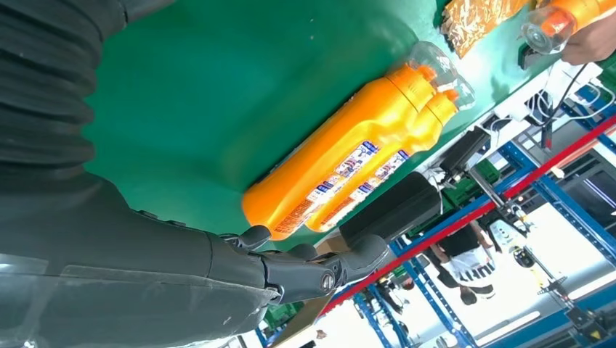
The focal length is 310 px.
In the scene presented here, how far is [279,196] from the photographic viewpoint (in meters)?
0.373

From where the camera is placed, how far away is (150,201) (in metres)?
0.334

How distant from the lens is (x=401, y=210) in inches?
30.80

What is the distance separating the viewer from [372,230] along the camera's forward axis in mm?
801

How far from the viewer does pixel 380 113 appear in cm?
33.5

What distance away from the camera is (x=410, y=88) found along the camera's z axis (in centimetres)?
33.4

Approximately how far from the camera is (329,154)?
35.0 cm
